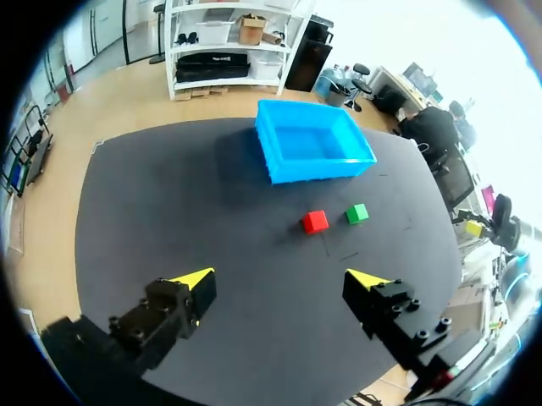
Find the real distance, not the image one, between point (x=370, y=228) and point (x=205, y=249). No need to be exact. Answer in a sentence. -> That's roughly 13 inches.
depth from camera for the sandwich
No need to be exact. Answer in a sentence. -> I'd need a view that shows the sandwich, and this one doesn't.
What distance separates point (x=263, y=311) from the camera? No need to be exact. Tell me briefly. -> Somewhere near 9 inches.
